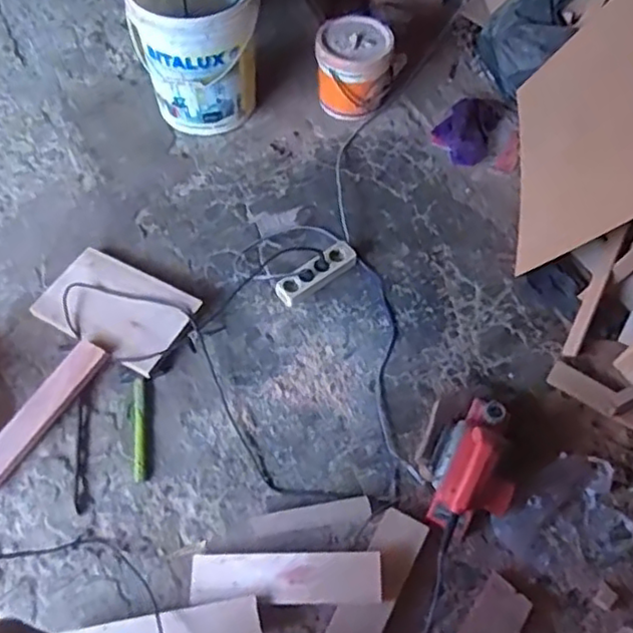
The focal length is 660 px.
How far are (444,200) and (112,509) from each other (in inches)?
41.69

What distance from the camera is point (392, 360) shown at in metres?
1.441

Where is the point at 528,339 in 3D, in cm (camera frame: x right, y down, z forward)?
(46.7, 5.1, 146.6)

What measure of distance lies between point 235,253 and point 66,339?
43.0 cm

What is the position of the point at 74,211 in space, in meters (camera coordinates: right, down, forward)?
(-0.598, -0.260, 1.618)

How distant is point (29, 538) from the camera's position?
1.245m

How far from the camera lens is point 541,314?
1.499 metres

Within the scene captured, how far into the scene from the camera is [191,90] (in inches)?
64.39

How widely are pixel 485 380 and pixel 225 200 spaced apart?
77.9 centimetres

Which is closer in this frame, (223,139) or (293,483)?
(293,483)

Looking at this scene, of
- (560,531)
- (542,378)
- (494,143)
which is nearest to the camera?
(560,531)

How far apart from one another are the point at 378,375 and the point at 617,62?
2.910 ft

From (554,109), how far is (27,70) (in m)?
1.461

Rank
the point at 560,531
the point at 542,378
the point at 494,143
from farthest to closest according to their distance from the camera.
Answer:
the point at 494,143 > the point at 542,378 > the point at 560,531

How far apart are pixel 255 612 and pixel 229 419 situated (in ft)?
1.229

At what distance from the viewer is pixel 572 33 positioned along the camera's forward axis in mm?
1683

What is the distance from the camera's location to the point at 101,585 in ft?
3.962

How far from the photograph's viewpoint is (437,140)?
68.52 inches

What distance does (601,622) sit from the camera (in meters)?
1.175

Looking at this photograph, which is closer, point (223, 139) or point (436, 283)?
point (436, 283)

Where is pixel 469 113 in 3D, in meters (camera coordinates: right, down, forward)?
(0.398, -0.526, 1.711)

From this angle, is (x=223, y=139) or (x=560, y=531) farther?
(x=223, y=139)

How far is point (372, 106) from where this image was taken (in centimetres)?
183.0
